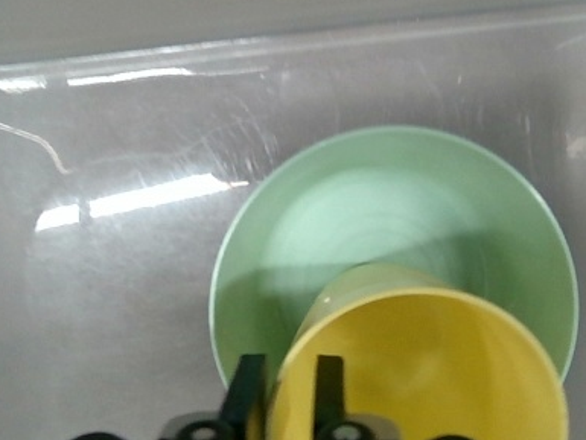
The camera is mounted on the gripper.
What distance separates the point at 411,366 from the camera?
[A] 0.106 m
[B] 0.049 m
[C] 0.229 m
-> C
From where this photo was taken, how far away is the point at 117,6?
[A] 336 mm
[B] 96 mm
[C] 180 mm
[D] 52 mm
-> C
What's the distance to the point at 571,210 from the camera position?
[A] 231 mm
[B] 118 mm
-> A
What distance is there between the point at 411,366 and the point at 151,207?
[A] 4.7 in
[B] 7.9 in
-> A
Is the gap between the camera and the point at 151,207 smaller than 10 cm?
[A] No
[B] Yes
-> A
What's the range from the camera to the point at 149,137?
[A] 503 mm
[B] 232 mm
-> B
